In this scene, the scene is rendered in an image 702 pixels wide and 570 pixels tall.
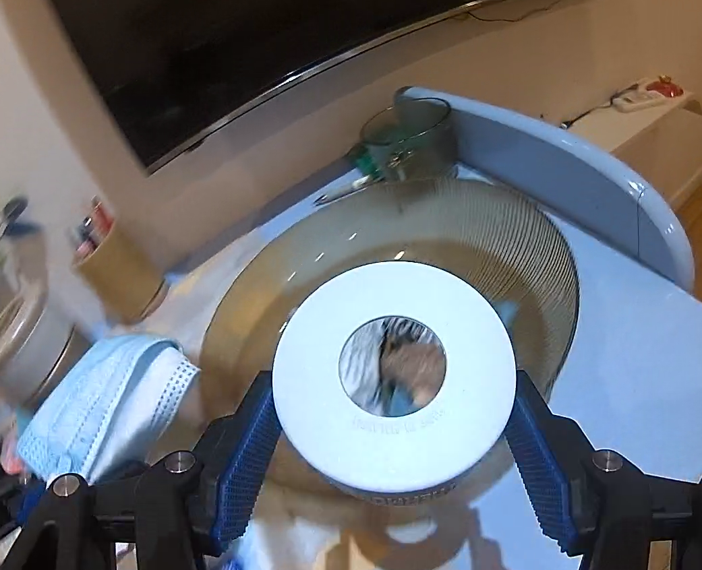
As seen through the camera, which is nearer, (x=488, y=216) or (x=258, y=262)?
(x=488, y=216)

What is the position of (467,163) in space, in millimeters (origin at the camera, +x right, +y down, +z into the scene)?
(138, -146, 469)

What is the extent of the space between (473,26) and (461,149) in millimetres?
284

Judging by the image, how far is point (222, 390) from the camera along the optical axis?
29.8cm

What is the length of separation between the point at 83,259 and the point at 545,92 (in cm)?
83.0

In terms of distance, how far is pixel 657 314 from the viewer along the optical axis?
0.807 ft

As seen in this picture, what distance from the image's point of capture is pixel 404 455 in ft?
0.29

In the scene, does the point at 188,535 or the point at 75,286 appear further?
the point at 75,286

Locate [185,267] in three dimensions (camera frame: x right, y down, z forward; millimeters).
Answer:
(-241, -24, 569)

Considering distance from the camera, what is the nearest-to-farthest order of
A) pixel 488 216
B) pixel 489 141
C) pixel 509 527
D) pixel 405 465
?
pixel 405 465 → pixel 509 527 → pixel 488 216 → pixel 489 141

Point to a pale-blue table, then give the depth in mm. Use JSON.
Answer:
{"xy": [688, 374], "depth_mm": 206}

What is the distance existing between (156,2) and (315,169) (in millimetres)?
343

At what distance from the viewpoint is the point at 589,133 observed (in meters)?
0.70

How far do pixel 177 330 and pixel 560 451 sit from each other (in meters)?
0.45

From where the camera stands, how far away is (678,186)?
43.60 inches

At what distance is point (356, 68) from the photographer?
538 millimetres

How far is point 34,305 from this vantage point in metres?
0.18

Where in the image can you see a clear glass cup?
(408,138)

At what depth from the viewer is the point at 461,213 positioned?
347mm
